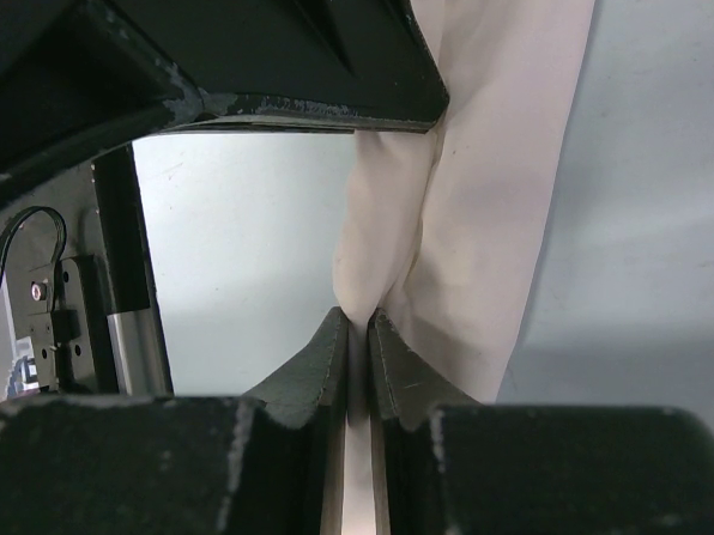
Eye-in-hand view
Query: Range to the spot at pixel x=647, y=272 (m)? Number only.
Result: 0.115
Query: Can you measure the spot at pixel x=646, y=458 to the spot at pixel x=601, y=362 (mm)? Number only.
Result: 102
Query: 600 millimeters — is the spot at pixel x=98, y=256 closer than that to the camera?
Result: Yes.
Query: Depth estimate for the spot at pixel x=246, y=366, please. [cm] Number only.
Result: 19.7
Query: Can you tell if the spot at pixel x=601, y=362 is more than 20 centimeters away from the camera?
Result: No.
